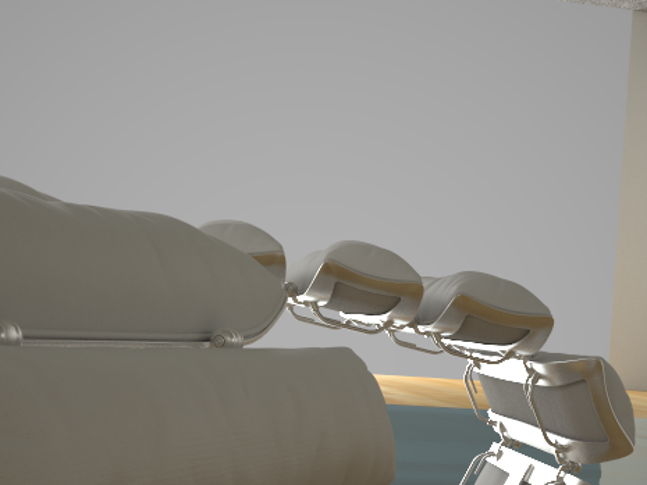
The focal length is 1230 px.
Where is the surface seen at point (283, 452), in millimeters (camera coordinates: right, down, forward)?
(-25, 132, 766)

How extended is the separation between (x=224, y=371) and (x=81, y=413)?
170 mm

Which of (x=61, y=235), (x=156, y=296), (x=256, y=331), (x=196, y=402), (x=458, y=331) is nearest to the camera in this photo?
(x=196, y=402)

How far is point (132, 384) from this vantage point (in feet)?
2.05

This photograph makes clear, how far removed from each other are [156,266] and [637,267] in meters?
7.48

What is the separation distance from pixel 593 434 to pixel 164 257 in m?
0.78

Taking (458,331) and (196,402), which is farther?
(458,331)

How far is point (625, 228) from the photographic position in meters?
8.02

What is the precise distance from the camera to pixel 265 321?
3.37ft

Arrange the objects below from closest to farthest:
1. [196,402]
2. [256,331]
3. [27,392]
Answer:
[27,392] < [196,402] < [256,331]

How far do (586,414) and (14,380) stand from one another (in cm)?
104

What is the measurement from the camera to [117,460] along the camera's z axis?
0.59 metres

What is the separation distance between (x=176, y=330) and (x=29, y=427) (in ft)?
1.13

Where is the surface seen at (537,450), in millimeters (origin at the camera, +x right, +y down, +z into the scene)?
(589, 574, 3372)

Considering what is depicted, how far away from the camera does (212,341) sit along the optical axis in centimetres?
92

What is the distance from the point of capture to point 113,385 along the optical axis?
61cm

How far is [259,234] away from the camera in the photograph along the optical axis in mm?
1436

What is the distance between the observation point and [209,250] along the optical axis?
3.11 feet

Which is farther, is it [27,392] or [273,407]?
[273,407]

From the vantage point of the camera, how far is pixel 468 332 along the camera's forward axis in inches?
59.5

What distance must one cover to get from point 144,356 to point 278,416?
130 mm

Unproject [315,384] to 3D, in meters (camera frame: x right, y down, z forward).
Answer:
(-0.01, 0.10, 0.85)

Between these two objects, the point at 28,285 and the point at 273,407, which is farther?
the point at 273,407
